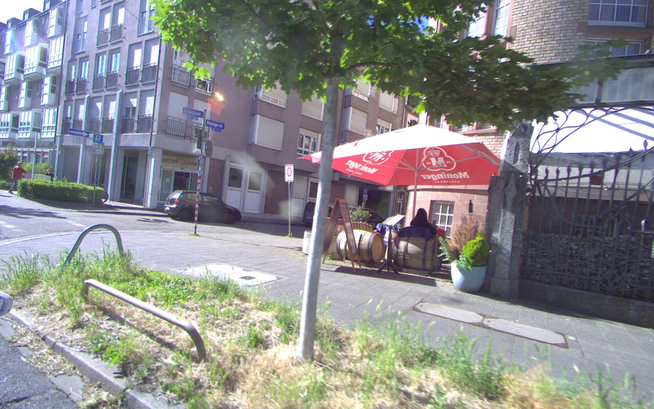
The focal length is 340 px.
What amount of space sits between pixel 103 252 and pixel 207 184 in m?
14.5

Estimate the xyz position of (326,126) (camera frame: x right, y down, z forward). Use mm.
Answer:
(-13, -665, 2661)

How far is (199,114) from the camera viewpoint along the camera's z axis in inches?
431

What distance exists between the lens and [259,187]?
2349 cm

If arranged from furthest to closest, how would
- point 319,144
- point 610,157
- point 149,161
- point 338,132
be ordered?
point 319,144, point 149,161, point 610,157, point 338,132

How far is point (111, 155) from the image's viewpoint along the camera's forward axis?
24.2m

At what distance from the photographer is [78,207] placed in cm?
1598

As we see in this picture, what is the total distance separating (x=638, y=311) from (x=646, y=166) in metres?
1.98

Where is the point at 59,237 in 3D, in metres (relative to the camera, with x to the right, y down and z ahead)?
(-6.53, 0.56, 8.14)

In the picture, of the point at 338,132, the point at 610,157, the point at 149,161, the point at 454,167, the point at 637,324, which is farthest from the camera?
the point at 149,161

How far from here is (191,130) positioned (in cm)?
1976

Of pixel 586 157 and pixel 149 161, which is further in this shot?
pixel 149 161

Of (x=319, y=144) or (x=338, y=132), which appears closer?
(x=338, y=132)

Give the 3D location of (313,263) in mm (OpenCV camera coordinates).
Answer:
(-315, 1014, 7049)

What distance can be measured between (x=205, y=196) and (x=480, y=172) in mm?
14375

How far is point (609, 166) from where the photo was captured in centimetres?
508

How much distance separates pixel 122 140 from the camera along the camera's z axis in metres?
20.3

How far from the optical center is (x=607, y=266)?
5143 mm

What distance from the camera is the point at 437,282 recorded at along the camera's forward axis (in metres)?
6.10

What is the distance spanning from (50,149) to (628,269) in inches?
1478

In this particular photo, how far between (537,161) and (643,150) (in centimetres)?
135

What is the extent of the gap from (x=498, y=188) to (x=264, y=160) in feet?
60.5

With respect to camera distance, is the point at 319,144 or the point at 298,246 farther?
the point at 319,144
